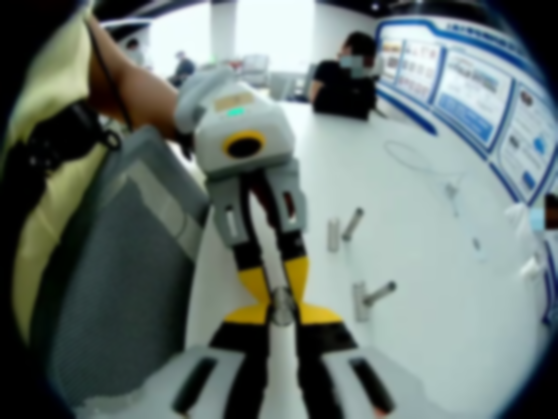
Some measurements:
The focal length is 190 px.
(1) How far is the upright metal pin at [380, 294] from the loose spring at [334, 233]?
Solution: That's roughly 11.6 centimeters.
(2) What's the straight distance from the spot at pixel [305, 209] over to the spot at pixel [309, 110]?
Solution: Roughly 61.6 centimeters.
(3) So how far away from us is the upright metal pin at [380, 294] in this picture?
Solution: I'd say 16.8 centimeters.
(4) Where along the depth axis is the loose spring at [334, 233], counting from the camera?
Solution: Close to 26.4 centimeters.
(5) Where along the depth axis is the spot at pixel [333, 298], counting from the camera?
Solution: It's 20.2 centimeters away.
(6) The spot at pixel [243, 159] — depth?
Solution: Approximately 13.1 centimeters.
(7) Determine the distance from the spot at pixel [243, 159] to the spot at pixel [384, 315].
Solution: Best guess: 24.1 centimeters.
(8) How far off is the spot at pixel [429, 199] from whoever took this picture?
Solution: That's 34.1 centimeters.
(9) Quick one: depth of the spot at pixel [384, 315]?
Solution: Looks like 18.3 centimeters.
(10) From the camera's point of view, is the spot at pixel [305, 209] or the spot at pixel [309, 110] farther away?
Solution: The spot at pixel [309, 110] is further.
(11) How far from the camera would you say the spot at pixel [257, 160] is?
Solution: Depth: 13.8 centimeters.
